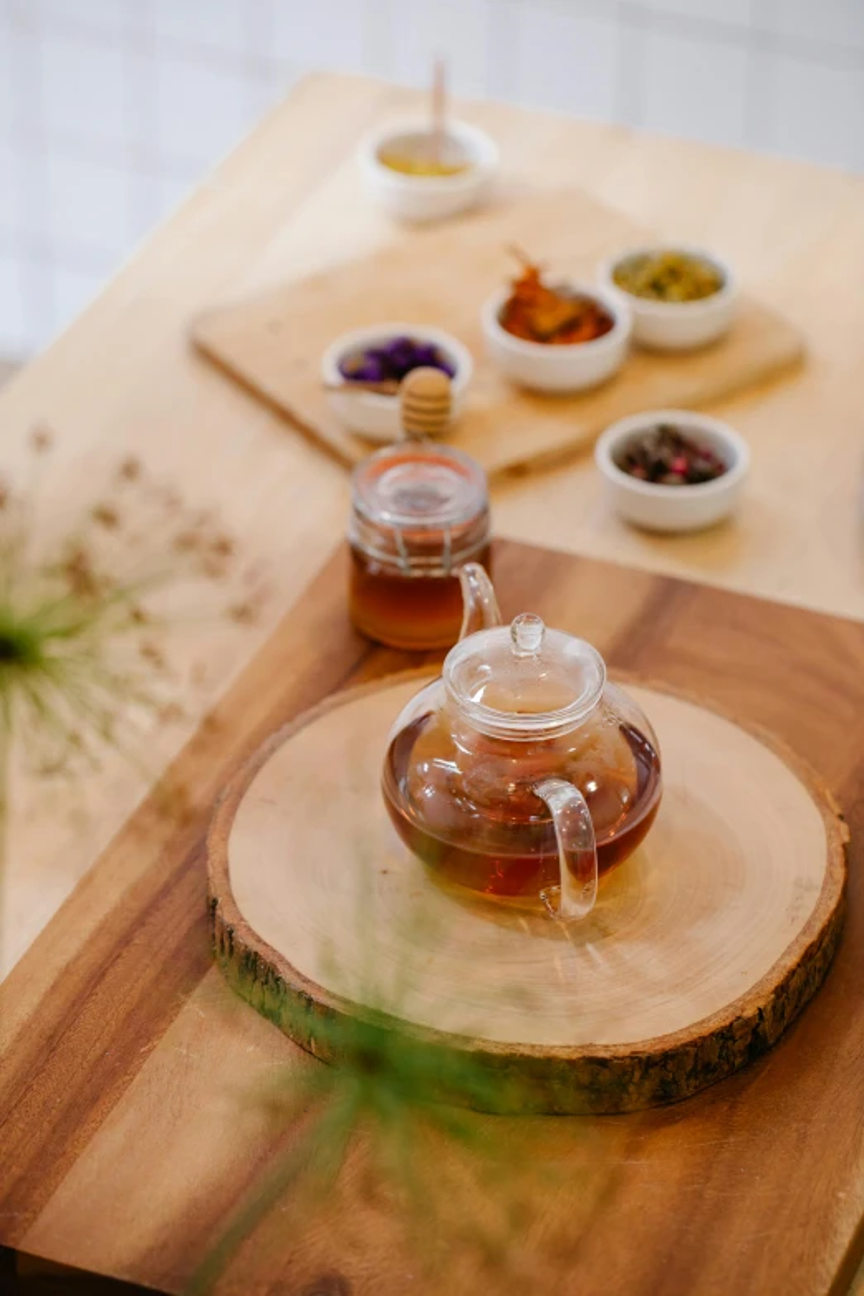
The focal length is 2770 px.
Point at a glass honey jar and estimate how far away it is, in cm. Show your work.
Location: (414, 542)
Endpoints: (399, 648), (427, 441)
Size in pixels = sqrt((427 - 399)^2 + (648 - 441)^2) = 209 px
Physical size: about 10.6 cm
Depth = focal length * physical size / size in pixels = 2770 * 10.6 / 209 = 140.5 cm
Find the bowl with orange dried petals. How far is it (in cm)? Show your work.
Location: (556, 333)
Endpoints: (482, 320), (628, 345)
Size in pixels = sqrt((628 - 482)^2 + (345 - 320)^2) = 148 px
Physical size: about 9.0 cm
Depth = focal length * physical size / size in pixels = 2770 * 9.0 / 148 = 168.4 cm
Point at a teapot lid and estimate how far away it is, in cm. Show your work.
Location: (523, 679)
Endpoints: (444, 676), (604, 681)
Size in pixels = sqrt((604 - 444)^2 + (681 - 676)^2) = 160 px
Physical size: about 6.9 cm
Depth = focal length * physical size / size in pixels = 2770 * 6.9 / 160 = 119.5 cm
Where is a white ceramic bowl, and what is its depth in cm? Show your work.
Location: (674, 499)
Endpoints: (598, 467), (745, 475)
Size in pixels = sqrt((745 - 598)^2 + (475 - 467)^2) = 147 px
Physical size: about 8.4 cm
Depth = focal length * physical size / size in pixels = 2770 * 8.4 / 147 = 158.3 cm
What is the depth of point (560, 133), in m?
2.029
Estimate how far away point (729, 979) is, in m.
1.173
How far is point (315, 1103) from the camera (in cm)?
115.8
